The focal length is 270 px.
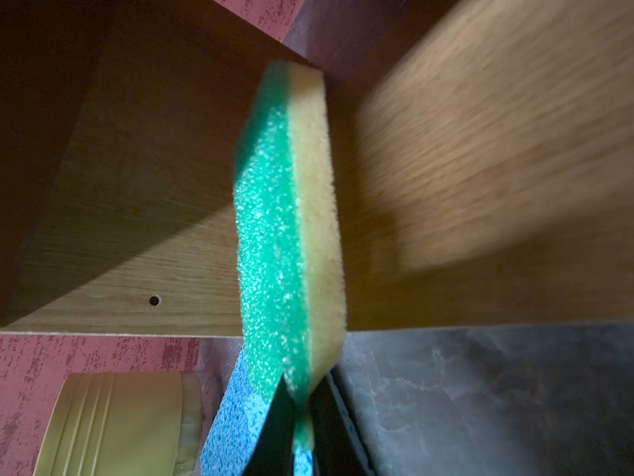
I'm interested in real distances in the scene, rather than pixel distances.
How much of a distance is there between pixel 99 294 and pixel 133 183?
6.2 cm

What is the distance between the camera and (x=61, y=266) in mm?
124

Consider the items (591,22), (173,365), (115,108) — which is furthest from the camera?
(173,365)

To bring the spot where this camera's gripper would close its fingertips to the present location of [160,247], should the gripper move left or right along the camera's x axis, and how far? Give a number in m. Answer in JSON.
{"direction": "left", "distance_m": 0.085}

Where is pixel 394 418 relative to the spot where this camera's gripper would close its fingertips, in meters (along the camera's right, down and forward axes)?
(0.044, 0.032, 0.037)

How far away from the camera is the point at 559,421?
0.289ft

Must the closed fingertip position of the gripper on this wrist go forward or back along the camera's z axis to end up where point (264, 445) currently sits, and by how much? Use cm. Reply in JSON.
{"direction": "back", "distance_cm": 3.2}

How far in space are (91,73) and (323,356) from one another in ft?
0.655

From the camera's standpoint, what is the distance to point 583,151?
0.077 metres

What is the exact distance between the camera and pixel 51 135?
0.124 metres

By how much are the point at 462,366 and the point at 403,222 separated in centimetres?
5.9

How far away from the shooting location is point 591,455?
3.23 inches

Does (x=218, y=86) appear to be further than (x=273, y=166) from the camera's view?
Yes

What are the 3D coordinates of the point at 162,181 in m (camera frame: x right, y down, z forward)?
(-0.099, -0.034, 0.163)

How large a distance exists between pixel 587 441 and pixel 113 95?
25.8 cm

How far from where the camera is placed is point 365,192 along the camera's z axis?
0.144 meters

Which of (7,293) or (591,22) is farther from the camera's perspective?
(7,293)

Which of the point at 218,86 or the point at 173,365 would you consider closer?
the point at 218,86

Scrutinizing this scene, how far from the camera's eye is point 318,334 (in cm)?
8.2

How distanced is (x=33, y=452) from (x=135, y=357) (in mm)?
151

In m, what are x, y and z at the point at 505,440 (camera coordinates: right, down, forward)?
(0.064, 0.065, 0.098)

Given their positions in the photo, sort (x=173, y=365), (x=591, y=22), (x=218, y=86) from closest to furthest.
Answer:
(x=591, y=22) → (x=218, y=86) → (x=173, y=365)

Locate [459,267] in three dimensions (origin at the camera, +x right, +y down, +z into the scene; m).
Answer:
(0.050, 0.010, 0.099)

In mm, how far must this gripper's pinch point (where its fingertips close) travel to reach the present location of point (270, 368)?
10

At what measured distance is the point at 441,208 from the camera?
0.108 meters

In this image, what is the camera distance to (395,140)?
0.132 metres

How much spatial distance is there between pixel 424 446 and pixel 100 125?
0.229 metres
